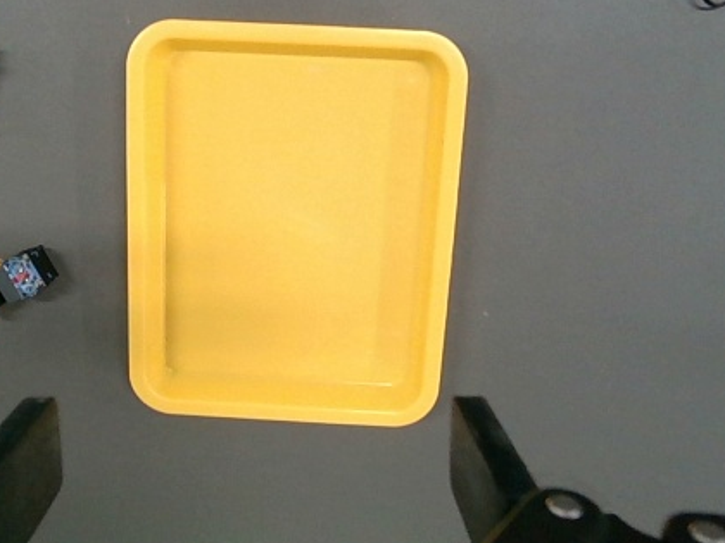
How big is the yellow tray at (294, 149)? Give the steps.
Actual span ~ 33.1 cm
Opposite edges: (280, 418), (299, 26)
Span in the image = sqrt((299 - 280)**2 + (418 - 26)**2) = 392 px
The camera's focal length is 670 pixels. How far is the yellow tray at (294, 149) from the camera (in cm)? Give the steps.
Distance from the camera = focal length * actual span / span in the image = 670 * 33.1 / 392 = 56.6 cm
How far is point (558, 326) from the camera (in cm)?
58.1
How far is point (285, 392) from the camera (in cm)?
59.0
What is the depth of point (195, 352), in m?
0.598
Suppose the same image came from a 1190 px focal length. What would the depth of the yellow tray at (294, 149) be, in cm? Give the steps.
Distance from the camera = focal length * actual span / span in the image = 1190 * 33.1 / 392 = 100.5 cm
